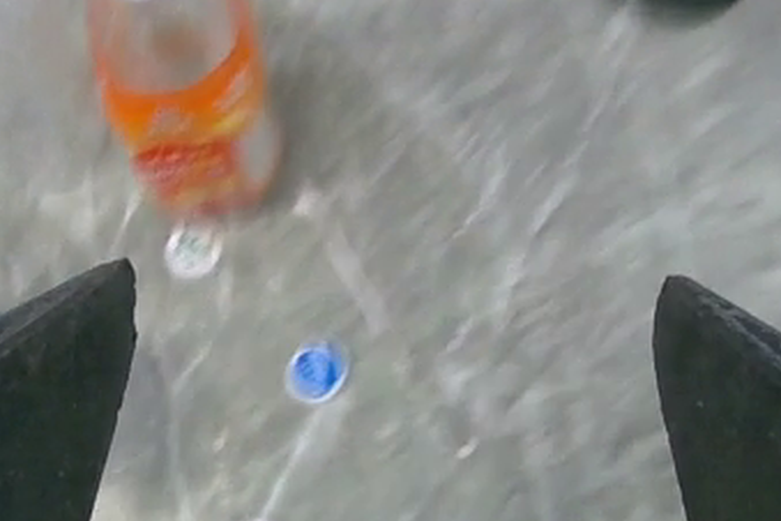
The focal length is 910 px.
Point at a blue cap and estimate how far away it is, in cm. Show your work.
Location: (314, 367)
Edges: (286, 374), (346, 374)
Apparent size = 346 - 286 = 60 px
Physical size: about 3.2 cm
Distance = focal length * physical size / apparent size = 910 * 3.2 / 60 = 48.5 cm
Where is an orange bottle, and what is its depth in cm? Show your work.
Location: (176, 74)
Edges: (97, 81), (262, 47)
Apparent size = sqrt((262 - 97)^2 + (81 - 47)^2) = 168 px
Physical size: about 6.9 cm
Distance = focal length * physical size / apparent size = 910 * 6.9 / 168 = 37.4 cm
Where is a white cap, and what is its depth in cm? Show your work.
Location: (192, 250)
Edges: (164, 252), (222, 252)
Apparent size = 222 - 164 = 58 px
Physical size: about 3.1 cm
Distance = focal length * physical size / apparent size = 910 * 3.1 / 58 = 48.6 cm
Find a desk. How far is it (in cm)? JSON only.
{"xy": [480, 204], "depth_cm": 52.3}
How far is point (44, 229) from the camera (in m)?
0.485
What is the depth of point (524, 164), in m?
0.534
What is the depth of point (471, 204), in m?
0.522
